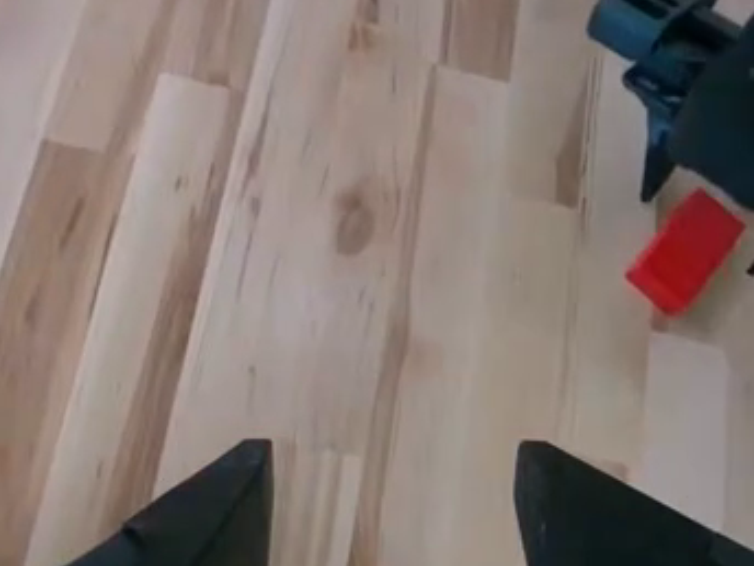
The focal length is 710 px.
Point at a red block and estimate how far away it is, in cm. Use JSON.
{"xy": [695, 240], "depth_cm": 35.9}
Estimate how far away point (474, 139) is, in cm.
37.0
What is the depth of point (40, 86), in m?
0.341
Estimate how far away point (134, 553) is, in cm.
6.9
